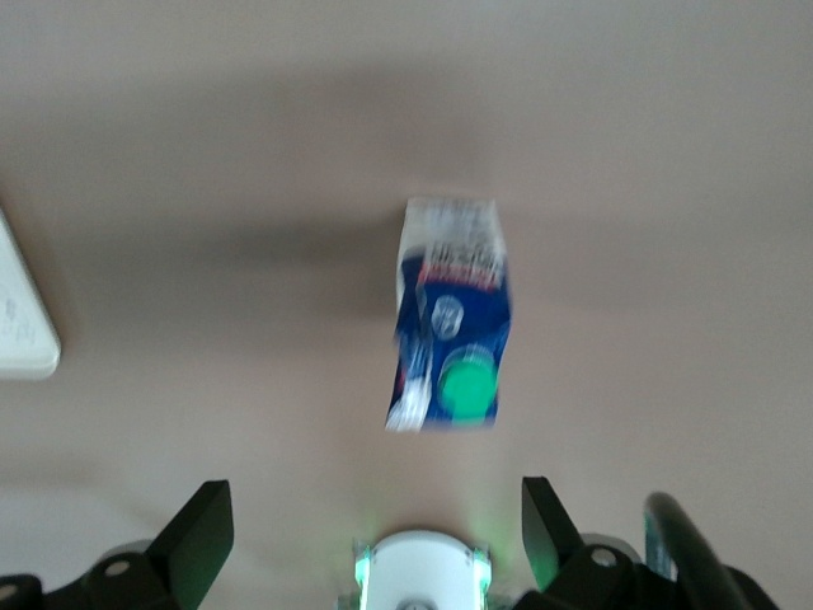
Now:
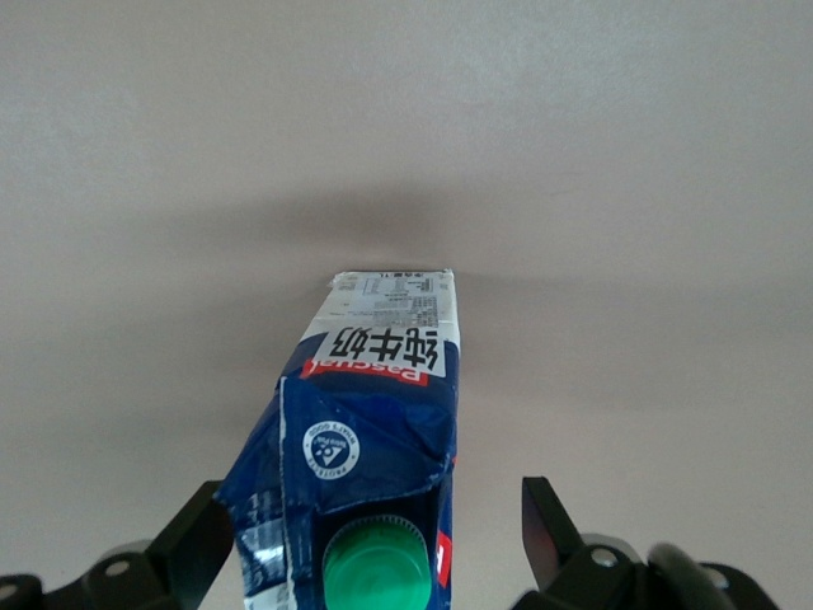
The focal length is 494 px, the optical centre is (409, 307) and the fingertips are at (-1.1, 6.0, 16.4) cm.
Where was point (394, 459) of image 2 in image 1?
[479, 326]
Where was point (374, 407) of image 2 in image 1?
[466, 296]
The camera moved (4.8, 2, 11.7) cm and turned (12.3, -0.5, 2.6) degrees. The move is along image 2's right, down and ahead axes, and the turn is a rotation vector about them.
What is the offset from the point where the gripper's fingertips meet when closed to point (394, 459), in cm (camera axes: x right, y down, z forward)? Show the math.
In image 1: (479, 326)
Lens distortion: small
Corrected for the turn = (479, 326) rotated by (-12.3, 0.5, -2.6) degrees = (489, 431)
Shift in x = 489 - 394 = 95 px
Pixels from centre = 489 - 409 = 80 px
Depth = (focal length * move right - pixels from centre * move ahead) / shift = (494 * 4.8 - 80 * 11.7) / 95 = (2371.2 - 936) / 95 = 1435.2 / 95 = 15.1 cm
Right of the camera = (x - centre x) * depth / focal length = (394 - 409) * 15.1 / 494 = -0.5 cm
Down from the camera = (y - centre y) * depth / focal length = (459 - 307) * 15.1 / 494 = 4.6 cm
Offset = (right, down, depth) - fingertips = (-0.5, 4.6, 15.1) - (-1.1, 6.0, 16.4) = (0.6, -1.4, -1.3) cm
Between the fingers? maybe
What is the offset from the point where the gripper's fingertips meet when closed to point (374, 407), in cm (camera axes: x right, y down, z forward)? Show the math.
In image 1: (466, 296)
Lens distortion: small
Corrected for the turn = (466, 296) rotated by (-12.3, 0.5, -2.6) degrees = (473, 400)
Shift in x = 473 - 374 = 99 px
Pixels from centre = 473 - 409 = 64 px
Depth = (focal length * move right - pixels from centre * move ahead) / shift = (494 * 4.8 - 64 * 11.7) / 99 = (2371.2 - 748.8) / 99 = 1622.4 / 99 = 16.4 cm
Right of the camera = (x - centre x) * depth / focal length = (374 - 409) * 16.4 / 494 = -1.2 cm
Down from the camera = (y - centre y) * depth / focal length = (407 - 307) * 16.4 / 494 = 3.3 cm
Offset = (right, down, depth) - fingertips = (-1.2, 3.3, 16.4) - (-1.1, 6.0, 16.4) = (-0.1, -2.7, 0.0) cm
Between the fingers? no
